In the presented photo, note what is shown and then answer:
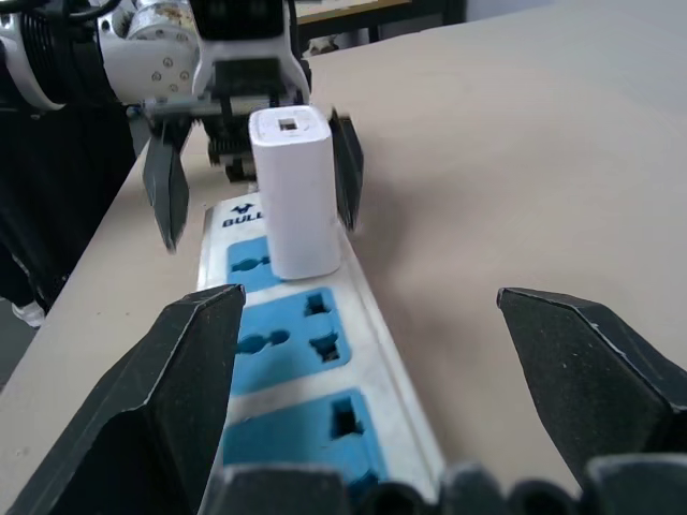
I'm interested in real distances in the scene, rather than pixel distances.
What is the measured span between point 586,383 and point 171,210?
167 mm

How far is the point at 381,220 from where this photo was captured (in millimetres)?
222

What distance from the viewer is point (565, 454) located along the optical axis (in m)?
0.080

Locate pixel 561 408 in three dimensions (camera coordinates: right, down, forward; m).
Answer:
(0.042, 0.028, 0.079)

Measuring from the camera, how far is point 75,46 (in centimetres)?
25.2

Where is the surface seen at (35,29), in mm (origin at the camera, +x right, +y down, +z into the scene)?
(-177, -133, 247)

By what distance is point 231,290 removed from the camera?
0.311 ft

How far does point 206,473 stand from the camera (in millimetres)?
74

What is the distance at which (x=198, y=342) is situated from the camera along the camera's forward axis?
0.237 ft

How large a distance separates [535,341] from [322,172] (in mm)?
77

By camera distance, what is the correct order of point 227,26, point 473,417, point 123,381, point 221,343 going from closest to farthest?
point 123,381, point 221,343, point 473,417, point 227,26

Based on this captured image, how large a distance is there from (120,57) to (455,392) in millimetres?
259

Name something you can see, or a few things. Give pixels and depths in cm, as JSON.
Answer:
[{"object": "charger", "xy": [295, 194], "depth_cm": 13.3}]

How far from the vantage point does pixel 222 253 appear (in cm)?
16.6

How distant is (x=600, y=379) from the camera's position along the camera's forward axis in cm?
6.9

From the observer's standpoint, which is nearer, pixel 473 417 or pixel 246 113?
pixel 473 417

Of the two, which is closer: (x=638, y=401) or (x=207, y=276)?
(x=638, y=401)

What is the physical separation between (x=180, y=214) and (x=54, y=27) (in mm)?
160
